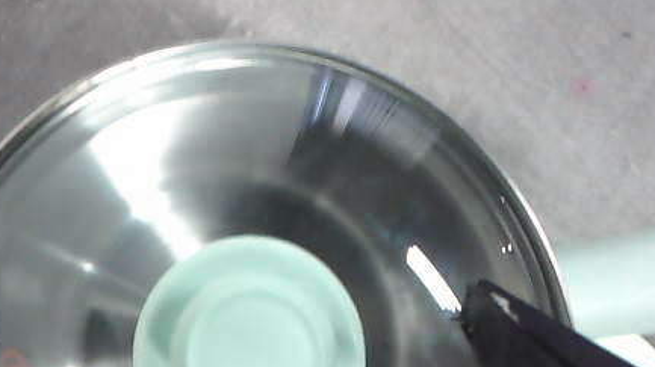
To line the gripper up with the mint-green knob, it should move 0.2 cm to the right and 0.9 cm down.
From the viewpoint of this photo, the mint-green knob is 12.5 cm away.
